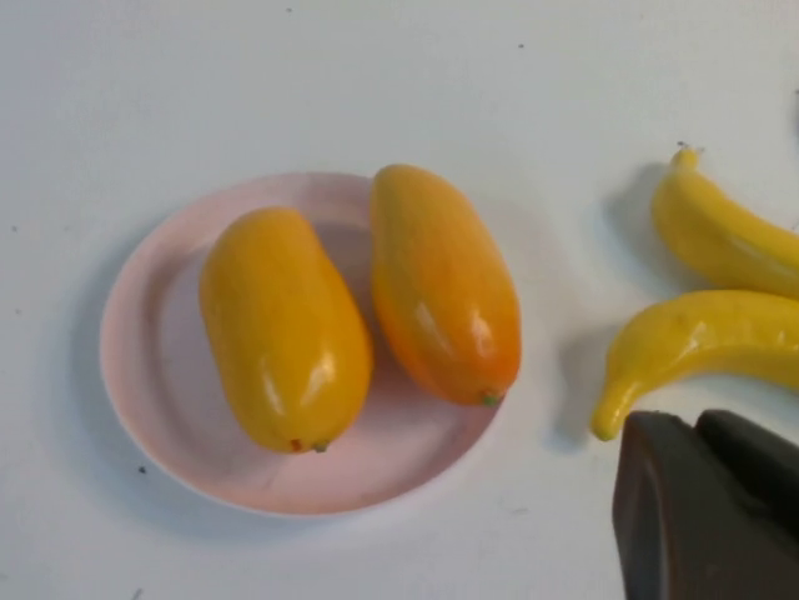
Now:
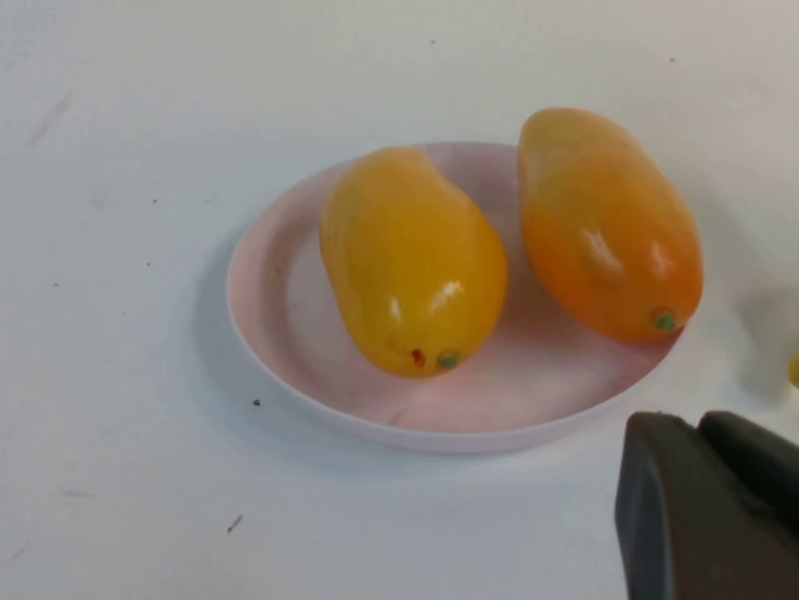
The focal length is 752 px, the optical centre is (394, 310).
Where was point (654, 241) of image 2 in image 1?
[481, 333]
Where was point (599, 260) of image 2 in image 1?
[436, 347]
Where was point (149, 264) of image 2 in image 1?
[17, 311]
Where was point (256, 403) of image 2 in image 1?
[141, 470]
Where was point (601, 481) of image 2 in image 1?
[437, 530]
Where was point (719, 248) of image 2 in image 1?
[548, 281]
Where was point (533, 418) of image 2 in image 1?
[384, 471]
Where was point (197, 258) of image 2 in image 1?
[66, 302]
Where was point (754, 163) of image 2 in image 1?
[585, 182]
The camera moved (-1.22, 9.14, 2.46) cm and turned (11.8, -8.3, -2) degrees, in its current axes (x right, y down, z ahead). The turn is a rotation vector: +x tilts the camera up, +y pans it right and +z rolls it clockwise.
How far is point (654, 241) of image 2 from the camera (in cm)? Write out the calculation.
Match in image 1: (481, 333)
Lens distortion: small
Without the rotation = (481, 333) rotated by (-11.8, 8.3, 2) degrees = (595, 500)
Shift in y = 500 - 241 = 259 px
Pixels from centre = 500 - 310 = 190 px
Depth = (focal length × move down - pixels from centre × move ahead) / shift = (752 × 9.14 - 190 × 2.46) / 259 = (6873.28 - 467.4) / 259 = 6405.88 / 259 = 24.7 cm
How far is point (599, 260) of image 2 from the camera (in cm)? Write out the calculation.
Match in image 1: (436, 347)
Lens distortion: small
Without the rotation = (436, 347) rotated by (-11.8, 8.3, 2) degrees = (546, 512)
Shift in y = 512 - 260 = 252 px
Pixels from centre = 512 - 310 = 202 px
Depth = (focal length × move down - pixels from centre × move ahead) / shift = (752 × 9.14 - 202 × 2.46) / 252 = (6873.28 - 496.92) / 252 = 6376.36 / 252 = 25.3 cm
